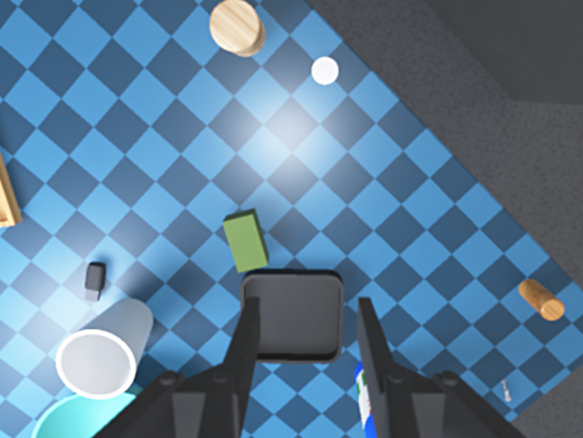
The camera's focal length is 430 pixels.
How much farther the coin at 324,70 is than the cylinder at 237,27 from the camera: 0.063m.
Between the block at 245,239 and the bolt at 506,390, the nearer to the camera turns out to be the block.
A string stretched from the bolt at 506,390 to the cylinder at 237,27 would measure 0.454m.
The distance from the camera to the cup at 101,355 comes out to 0.438m.
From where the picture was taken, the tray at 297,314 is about 0.455m away.
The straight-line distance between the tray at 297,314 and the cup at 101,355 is 0.194m.
